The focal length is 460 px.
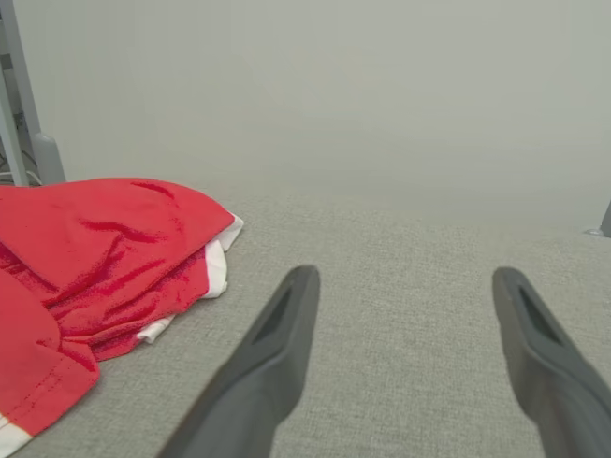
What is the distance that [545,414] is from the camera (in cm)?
6.7

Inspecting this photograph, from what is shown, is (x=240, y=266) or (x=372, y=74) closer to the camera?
(x=240, y=266)

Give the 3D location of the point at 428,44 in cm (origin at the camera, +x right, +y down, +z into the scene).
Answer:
(17.1, -26.3, 63.7)

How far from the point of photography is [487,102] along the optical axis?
0.642m

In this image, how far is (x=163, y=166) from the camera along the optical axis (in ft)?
2.889

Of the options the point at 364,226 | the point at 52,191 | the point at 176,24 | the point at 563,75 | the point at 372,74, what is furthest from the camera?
the point at 176,24

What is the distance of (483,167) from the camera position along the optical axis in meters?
0.689

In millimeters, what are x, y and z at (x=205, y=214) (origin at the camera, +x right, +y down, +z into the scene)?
(-72, -10, 371)

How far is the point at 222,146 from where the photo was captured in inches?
32.36

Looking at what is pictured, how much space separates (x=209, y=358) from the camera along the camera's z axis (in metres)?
0.267

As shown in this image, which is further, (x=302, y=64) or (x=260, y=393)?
(x=302, y=64)

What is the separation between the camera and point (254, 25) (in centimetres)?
71.1

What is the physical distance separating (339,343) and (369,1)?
53.6 cm

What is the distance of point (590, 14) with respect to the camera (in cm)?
54.5

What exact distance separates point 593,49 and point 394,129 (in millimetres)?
307

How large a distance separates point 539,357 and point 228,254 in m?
0.307

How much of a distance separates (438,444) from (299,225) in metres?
0.232

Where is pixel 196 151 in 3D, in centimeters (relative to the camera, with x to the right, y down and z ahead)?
(-17.6, -12.9, 84.3)

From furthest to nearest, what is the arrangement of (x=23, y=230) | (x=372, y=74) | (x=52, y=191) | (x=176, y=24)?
(x=176, y=24) > (x=372, y=74) > (x=52, y=191) > (x=23, y=230)

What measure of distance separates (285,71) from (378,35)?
0.500ft

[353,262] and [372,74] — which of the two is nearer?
[353,262]

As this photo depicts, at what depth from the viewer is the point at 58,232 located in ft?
1.051

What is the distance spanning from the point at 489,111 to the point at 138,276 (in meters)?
0.543
